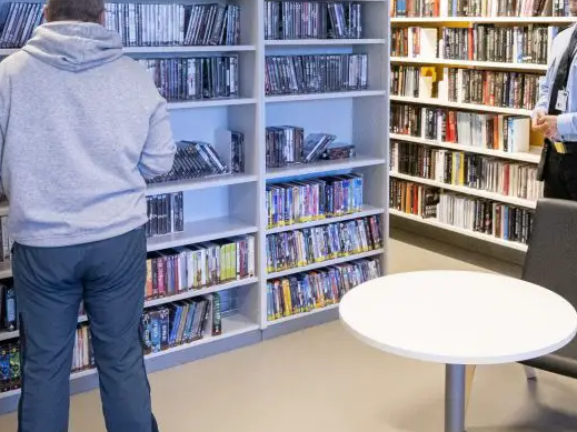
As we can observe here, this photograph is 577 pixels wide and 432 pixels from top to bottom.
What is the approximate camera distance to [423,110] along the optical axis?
245 inches

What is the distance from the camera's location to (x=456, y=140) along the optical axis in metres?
5.96

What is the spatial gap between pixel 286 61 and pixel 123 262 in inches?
75.1

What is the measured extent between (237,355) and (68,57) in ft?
6.95

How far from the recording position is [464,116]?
5.88 m

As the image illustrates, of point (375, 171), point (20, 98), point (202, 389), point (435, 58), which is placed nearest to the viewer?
point (20, 98)

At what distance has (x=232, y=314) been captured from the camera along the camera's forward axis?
4.40m

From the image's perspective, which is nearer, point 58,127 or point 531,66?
point 58,127

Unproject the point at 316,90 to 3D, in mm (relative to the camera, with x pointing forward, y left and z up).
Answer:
(4358, -151, 681)

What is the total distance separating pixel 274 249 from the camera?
430 cm

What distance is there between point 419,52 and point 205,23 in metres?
2.77

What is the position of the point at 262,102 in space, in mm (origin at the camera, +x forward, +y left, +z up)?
(4028, 126, 567)

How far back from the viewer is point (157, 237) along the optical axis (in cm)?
392

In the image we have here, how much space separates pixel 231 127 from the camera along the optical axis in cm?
424

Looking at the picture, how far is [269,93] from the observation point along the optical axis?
4168mm

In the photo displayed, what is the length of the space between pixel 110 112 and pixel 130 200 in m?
0.29

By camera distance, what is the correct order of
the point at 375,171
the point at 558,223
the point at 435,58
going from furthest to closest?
the point at 435,58 > the point at 375,171 > the point at 558,223

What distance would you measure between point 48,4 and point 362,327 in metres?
1.40

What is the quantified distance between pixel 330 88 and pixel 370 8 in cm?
55

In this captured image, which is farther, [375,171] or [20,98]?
[375,171]

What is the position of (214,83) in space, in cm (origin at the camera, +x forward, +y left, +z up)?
(398, 37, 65)

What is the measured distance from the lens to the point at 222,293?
4.36 meters

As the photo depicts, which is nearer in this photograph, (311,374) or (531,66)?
(311,374)
